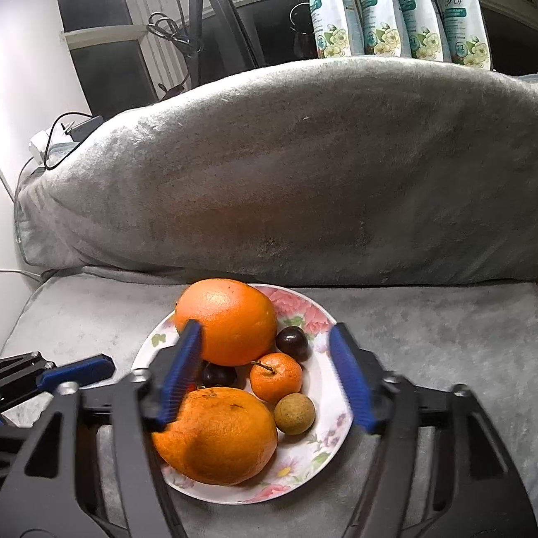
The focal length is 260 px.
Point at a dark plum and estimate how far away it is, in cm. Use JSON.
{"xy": [291, 342], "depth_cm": 17.4}
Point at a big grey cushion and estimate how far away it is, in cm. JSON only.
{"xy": [303, 166], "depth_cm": 16.5}
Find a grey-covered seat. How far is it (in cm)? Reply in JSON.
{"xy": [448, 331], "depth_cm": 16.7}
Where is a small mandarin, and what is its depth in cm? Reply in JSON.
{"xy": [276, 378], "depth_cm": 15.5}
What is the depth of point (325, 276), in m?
0.23
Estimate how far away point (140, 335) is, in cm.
25.2
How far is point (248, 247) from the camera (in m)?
0.23
